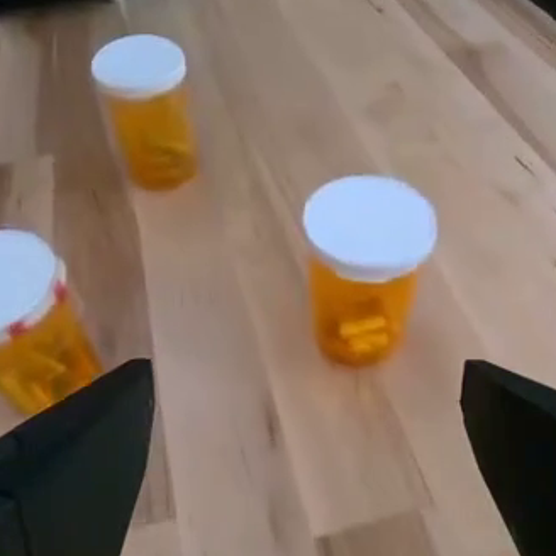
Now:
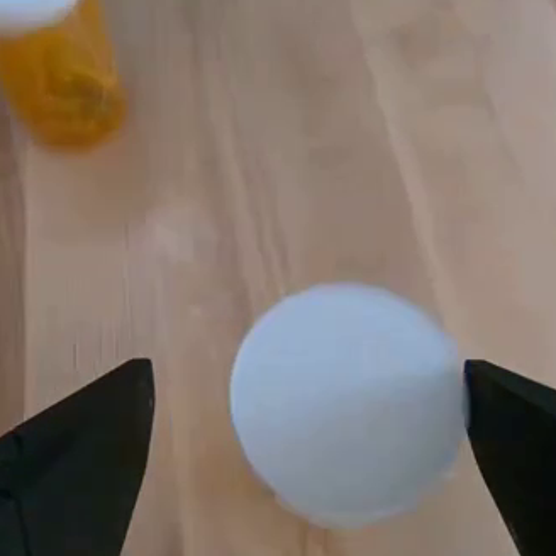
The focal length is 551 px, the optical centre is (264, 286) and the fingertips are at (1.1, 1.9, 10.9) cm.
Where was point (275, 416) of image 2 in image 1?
[342, 241]
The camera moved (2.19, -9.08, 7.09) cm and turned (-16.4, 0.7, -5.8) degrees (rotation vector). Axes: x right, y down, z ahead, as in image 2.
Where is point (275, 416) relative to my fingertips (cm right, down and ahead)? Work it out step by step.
Same point in image 1: (342, 241)
Lens distortion: small
Corrected for the turn = (342, 241) rotated by (16.4, -0.7, 5.8) degrees = (353, 83)
Disparity in y = 83 - 416 = -333 px
Pixels from centre = 83 - 286 = -203 px
Depth = (focal length * move down - pixels from centre * move ahead) / disparity = (551 * (-9.08) - (-203) * 7.09) / (-333) = (-5003.08 - (-1439.27)) / (-333) = -3563.81 / (-333) = 10.7 cm
Right of the camera = (x - centre x) * depth / focal length = (275 - 264) * 10.7 / 551 = 0.2 cm
Down from the camera = (y - centre y) * depth / focal length = (416 - 286) * 10.7 / 551 = 2.5 cm
From the fingertips = (right, down, depth) - fingertips = (0.2, 2.5, 10.7) - (1.1, 1.9, 10.9) = (-0.9, 0.6, -0.2) cm
Between the fingers? yes
